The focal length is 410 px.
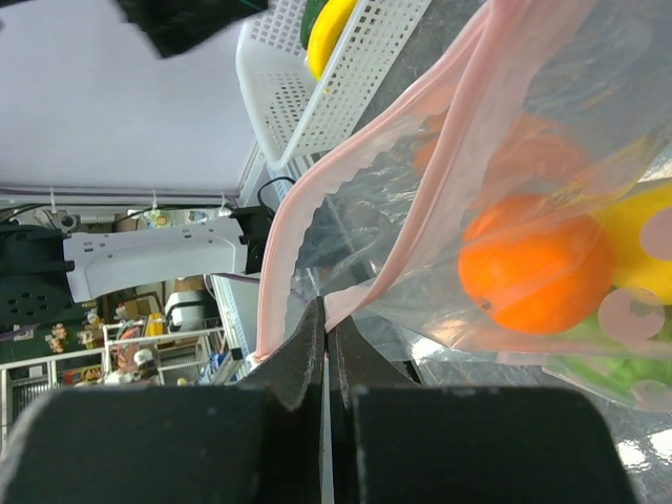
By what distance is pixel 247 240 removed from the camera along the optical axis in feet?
1.675

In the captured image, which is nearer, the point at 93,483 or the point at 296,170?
the point at 93,483

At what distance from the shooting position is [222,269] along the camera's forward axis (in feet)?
1.684

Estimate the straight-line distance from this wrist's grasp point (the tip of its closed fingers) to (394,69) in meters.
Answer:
0.422

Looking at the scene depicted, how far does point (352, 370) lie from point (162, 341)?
12.301 feet

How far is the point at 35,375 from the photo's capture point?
3237mm

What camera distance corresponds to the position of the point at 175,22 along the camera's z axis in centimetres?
26.9

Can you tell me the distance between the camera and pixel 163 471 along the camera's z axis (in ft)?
0.098

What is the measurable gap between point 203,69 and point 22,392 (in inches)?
141.40

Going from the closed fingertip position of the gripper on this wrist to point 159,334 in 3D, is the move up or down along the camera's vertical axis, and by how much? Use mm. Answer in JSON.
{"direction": "down", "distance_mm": 644}

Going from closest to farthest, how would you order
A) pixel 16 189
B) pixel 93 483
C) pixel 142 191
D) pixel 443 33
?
pixel 93 483 < pixel 443 33 < pixel 16 189 < pixel 142 191

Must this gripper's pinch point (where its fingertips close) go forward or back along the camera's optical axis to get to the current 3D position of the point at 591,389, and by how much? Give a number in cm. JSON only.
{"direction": "forward", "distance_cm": 16.5}

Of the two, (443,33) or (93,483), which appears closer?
(93,483)

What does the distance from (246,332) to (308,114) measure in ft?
1.953

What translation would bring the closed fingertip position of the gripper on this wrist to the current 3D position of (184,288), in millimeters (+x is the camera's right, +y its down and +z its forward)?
(-1132, 244, 2952)

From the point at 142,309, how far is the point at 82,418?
14.178ft

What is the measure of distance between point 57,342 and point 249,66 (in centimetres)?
397.6

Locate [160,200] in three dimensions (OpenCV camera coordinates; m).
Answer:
(-0.352, -0.108, 0.828)

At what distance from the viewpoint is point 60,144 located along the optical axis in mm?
667

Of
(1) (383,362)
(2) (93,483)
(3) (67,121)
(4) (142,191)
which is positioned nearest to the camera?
(2) (93,483)

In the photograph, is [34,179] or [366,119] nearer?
[366,119]

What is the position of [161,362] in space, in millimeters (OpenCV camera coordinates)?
(-1491, 945, 3521)

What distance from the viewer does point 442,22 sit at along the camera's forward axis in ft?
1.394

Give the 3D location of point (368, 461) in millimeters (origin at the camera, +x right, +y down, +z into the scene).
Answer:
(3, 16, 31)

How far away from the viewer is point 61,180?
0.727 metres

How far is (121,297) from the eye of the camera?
13.138ft

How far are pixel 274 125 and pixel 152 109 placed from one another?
0.815 feet
